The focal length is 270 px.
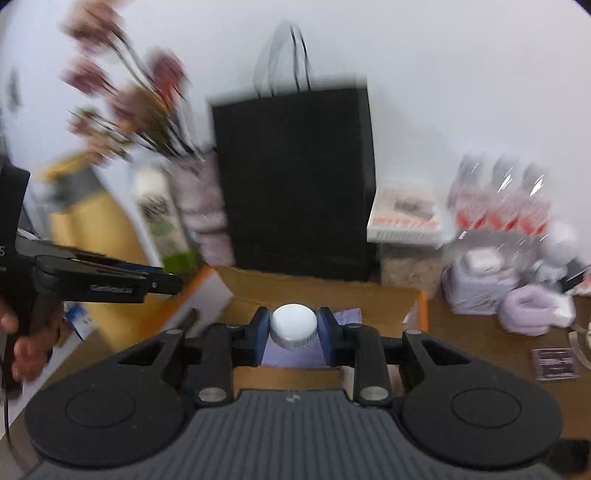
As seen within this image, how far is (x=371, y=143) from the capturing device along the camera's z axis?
381 mm

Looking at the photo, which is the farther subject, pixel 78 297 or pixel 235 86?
pixel 235 86

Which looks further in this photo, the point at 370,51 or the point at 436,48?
the point at 370,51

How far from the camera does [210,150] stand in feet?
1.456

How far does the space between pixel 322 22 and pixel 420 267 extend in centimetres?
41.7

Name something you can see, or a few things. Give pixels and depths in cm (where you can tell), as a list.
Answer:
- orange box [423,308]: 30.4 cm
- brown table [480,355]
- black paper bag [296,177]: 39.1 cm
- white round jar [294,325]: 12.7 cm

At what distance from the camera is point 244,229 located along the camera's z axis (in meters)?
0.483

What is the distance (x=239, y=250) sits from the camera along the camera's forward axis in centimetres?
51.3

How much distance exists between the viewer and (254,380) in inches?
12.74

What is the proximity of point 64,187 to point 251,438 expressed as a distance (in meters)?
0.358

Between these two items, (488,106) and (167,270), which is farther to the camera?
(167,270)

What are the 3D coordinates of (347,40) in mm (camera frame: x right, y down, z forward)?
(80, -326, 337)

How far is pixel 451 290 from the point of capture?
1.217 ft

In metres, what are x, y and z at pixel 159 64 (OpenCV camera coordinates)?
(-0.190, -0.255, 0.284)

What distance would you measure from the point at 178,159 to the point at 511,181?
1.879 feet

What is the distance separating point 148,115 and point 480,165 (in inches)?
21.17

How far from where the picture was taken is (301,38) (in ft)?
1.175

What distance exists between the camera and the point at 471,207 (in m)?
0.367
